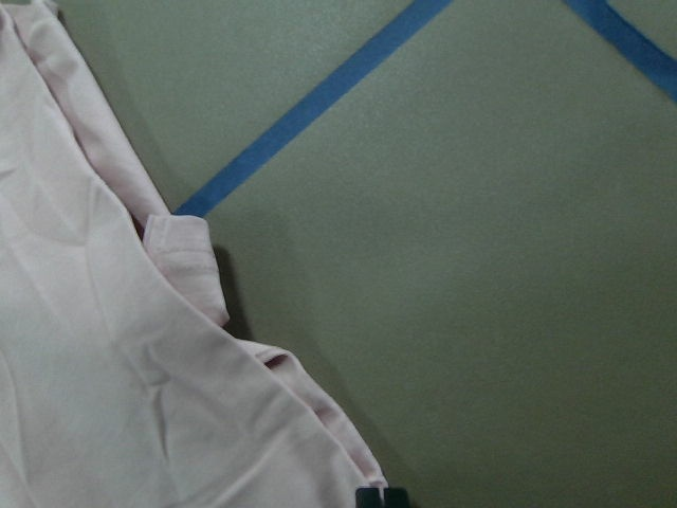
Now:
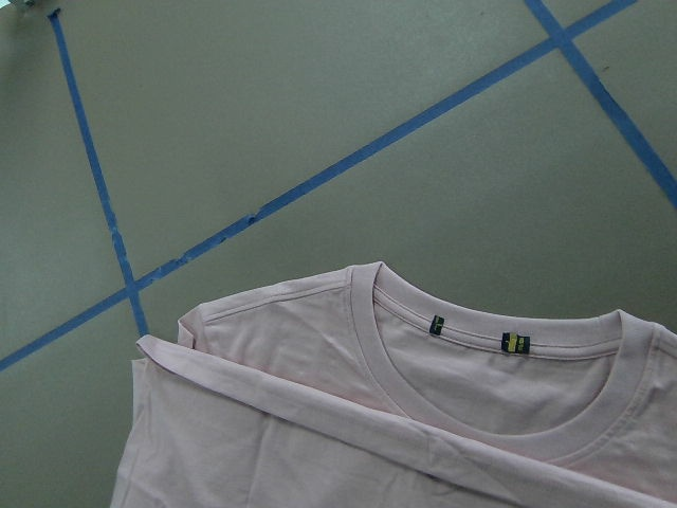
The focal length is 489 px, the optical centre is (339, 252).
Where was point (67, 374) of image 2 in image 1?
out of view
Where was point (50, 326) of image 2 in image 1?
out of view
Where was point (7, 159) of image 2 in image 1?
out of view
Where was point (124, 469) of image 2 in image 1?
out of view
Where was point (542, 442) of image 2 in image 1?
out of view
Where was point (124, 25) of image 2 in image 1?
out of view
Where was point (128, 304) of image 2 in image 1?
out of view
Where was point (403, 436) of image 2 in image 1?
out of view
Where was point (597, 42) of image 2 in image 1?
out of view
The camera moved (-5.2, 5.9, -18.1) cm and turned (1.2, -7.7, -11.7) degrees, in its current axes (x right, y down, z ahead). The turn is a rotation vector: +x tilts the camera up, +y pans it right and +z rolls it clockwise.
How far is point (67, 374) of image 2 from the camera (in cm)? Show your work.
In image 1: out of view, so can't triangulate
Depth by eye ≈ 42.6 cm
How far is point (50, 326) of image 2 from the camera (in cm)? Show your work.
In image 1: out of view, so can't triangulate
Depth by eye ≈ 44.4 cm
